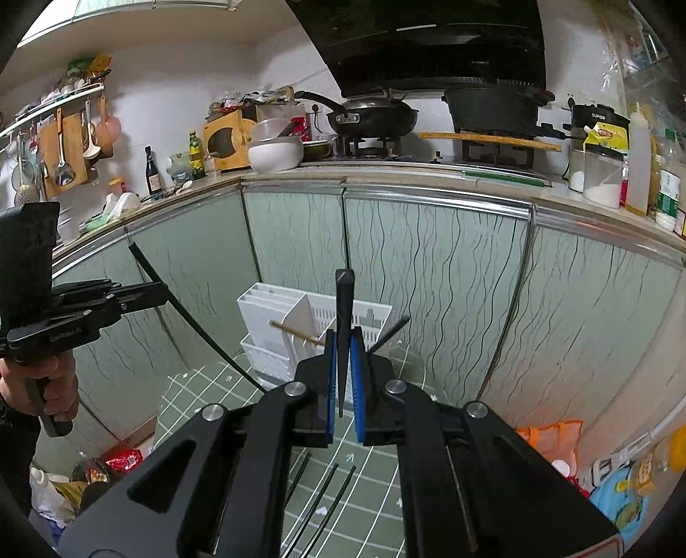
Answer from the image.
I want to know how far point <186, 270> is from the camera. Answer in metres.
0.788 m
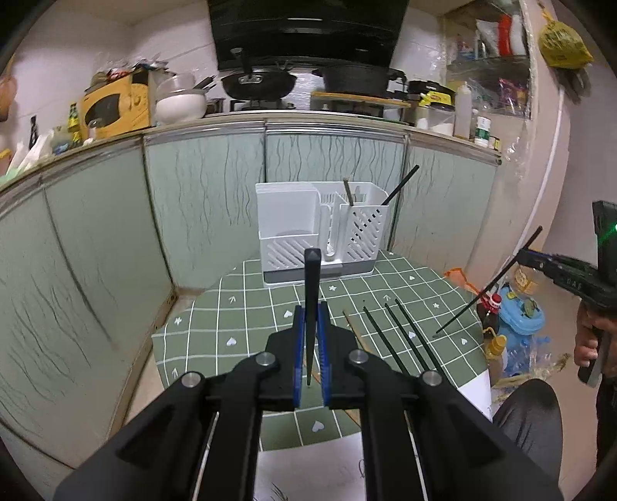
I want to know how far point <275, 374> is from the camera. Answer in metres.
0.070 m
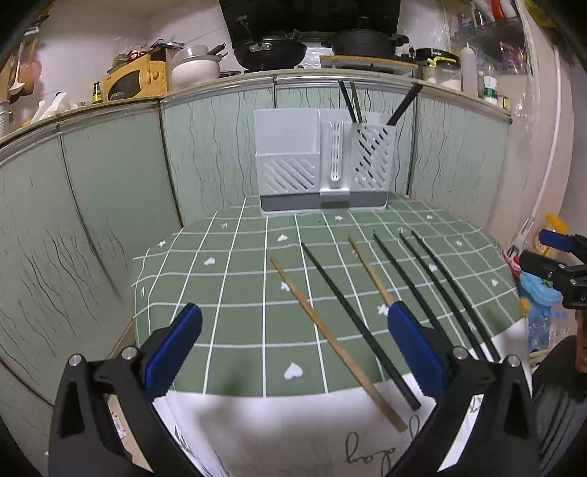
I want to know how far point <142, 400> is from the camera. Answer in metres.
0.043 m
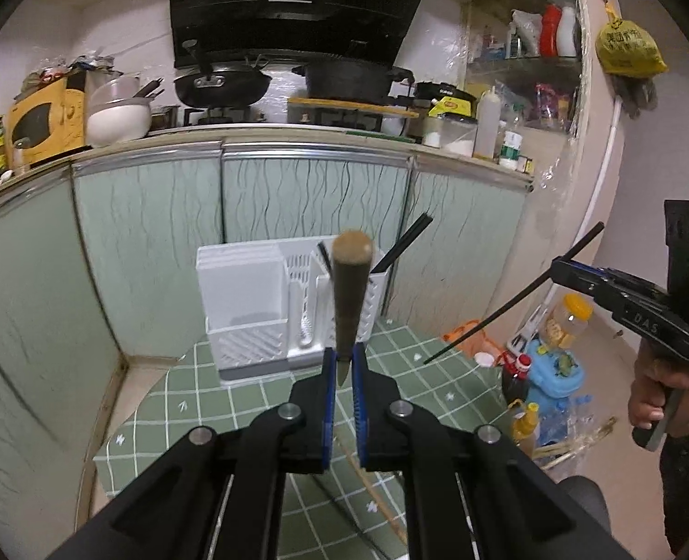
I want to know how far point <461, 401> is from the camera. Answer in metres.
0.390 m
